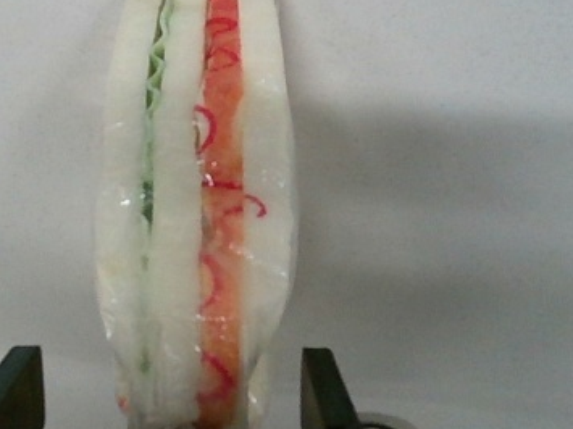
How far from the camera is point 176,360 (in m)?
0.14

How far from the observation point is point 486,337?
0.799ft

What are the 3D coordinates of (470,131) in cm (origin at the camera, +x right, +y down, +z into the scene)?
(6.2, -2.9, 21.8)

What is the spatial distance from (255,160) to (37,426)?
86 mm

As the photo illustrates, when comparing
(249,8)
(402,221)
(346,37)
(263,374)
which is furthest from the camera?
(402,221)

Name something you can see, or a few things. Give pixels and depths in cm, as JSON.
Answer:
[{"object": "sandwich", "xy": [194, 241], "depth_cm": 15.1}]

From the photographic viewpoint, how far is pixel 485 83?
21.3 cm

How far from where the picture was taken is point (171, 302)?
14.4 cm

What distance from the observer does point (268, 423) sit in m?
0.26

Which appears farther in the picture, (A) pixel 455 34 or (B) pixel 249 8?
(A) pixel 455 34

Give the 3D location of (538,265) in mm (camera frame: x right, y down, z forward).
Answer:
(89, 18, 234)

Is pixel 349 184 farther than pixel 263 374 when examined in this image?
Yes

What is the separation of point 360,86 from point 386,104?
11 mm

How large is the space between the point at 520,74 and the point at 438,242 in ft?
0.21

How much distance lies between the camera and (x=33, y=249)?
0.755 feet

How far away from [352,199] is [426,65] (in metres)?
0.05

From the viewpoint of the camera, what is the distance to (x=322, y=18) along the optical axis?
20.5 centimetres

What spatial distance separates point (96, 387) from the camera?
0.25 meters
